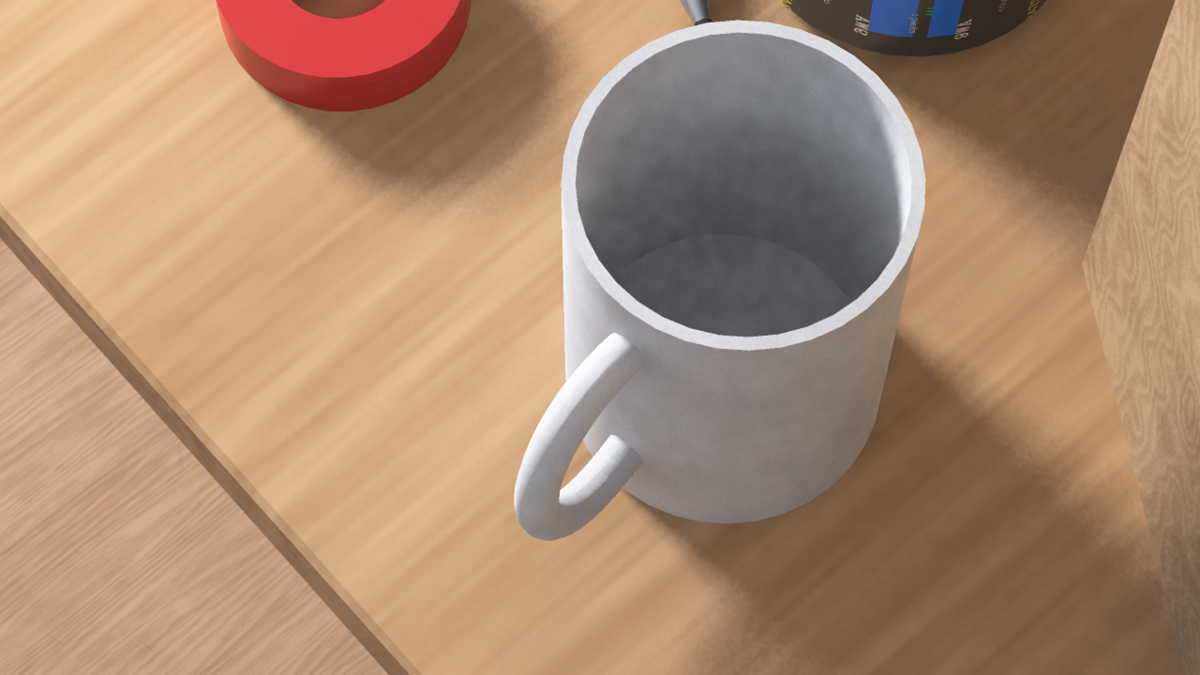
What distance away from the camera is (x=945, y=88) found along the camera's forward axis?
809 millimetres

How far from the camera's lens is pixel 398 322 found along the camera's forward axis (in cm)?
78.4

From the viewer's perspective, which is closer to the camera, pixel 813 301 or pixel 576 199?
pixel 576 199

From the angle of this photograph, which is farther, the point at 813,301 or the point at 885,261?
the point at 813,301

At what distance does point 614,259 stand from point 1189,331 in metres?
0.15

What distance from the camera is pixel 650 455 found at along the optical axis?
0.73 m

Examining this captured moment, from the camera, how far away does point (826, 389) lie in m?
0.70

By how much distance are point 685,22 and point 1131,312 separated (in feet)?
0.48

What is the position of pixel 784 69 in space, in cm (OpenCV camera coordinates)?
(4.1, -6.0, 70.3)

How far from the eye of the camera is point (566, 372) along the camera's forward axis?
0.77 meters

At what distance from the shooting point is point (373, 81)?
0.79 meters

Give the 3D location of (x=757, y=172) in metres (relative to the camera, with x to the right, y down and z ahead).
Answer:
(0.037, -0.039, 0.754)

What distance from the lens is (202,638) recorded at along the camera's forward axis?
1.49 metres

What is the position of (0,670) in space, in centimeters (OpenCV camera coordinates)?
(-28.2, 15.7, 148.8)

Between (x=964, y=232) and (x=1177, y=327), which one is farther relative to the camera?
(x=964, y=232)

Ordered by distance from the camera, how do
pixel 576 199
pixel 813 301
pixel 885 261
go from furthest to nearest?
pixel 813 301 > pixel 885 261 > pixel 576 199

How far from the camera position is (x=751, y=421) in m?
0.70

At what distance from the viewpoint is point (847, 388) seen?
0.71m

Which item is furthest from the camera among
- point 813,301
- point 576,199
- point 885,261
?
point 813,301

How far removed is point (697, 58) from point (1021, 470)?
0.14 m

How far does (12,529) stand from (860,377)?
34.65 inches

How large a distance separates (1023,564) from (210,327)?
0.21 metres
